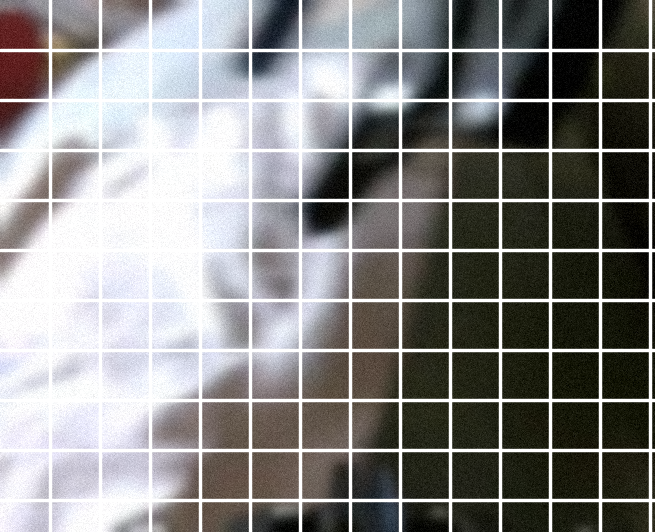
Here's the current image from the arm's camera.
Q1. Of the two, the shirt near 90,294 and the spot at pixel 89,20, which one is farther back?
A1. The spot at pixel 89,20

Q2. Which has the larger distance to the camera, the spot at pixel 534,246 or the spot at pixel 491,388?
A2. The spot at pixel 534,246

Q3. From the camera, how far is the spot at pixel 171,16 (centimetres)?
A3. 66.7 cm

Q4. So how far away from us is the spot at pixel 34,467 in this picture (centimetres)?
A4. 23.2 cm

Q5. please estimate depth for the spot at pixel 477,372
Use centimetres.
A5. 21.4 cm

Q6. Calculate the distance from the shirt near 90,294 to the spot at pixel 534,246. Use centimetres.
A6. 20.1 cm

